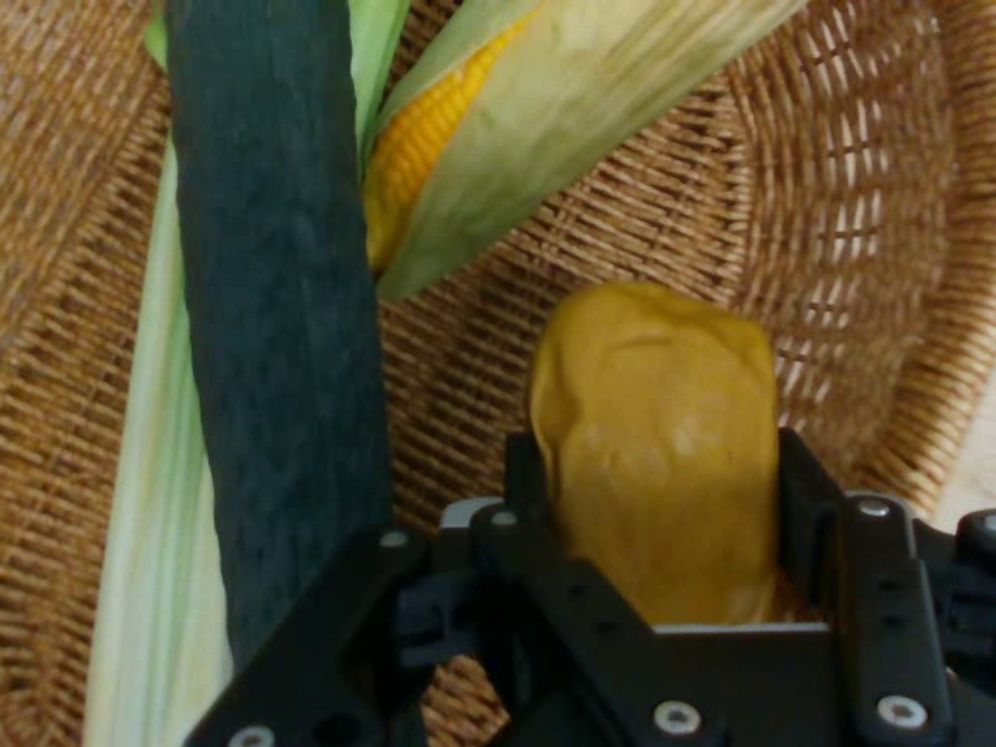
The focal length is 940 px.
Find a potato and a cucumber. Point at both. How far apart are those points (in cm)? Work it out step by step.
Potato: at (655, 452), depth ≈ 16.8 cm
Cucumber: at (280, 343), depth ≈ 19.3 cm
Gap in the image plane ≈ 7.5 cm
Depth gap = 19.3 - 16.8 = 2.5 cm
Distance = sqrt(gap in the image plane^2 + depth gap^2) = sqrt(7.5^2 + 2.5^2) = 7.9 cm
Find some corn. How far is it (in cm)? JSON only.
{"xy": [514, 109], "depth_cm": 21.8}
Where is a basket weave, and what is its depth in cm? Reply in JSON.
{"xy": [872, 203], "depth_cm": 24.5}
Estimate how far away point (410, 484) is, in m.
0.265
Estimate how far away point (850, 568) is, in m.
0.123
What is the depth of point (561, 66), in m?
0.210
